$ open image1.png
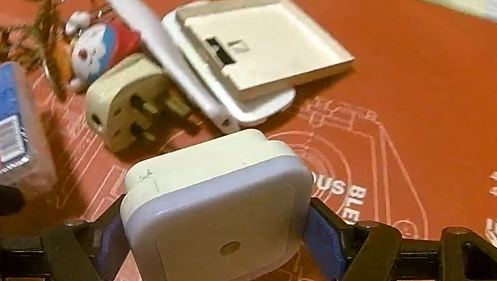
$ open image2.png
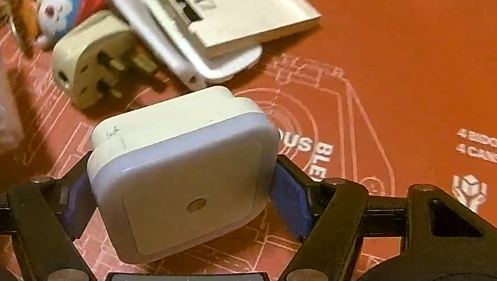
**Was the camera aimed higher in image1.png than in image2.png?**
yes

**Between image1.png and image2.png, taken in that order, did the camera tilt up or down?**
down

